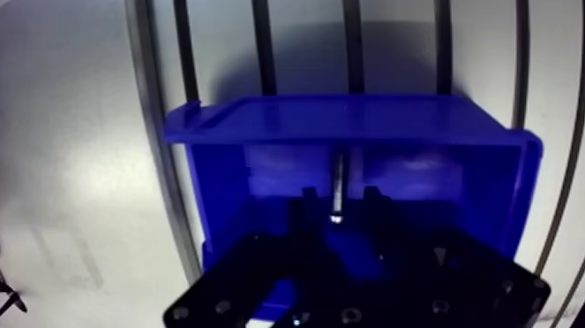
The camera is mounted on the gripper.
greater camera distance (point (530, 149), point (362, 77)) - point (362, 77)
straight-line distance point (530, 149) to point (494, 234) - 1.9 in
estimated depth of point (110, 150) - 8.6 in
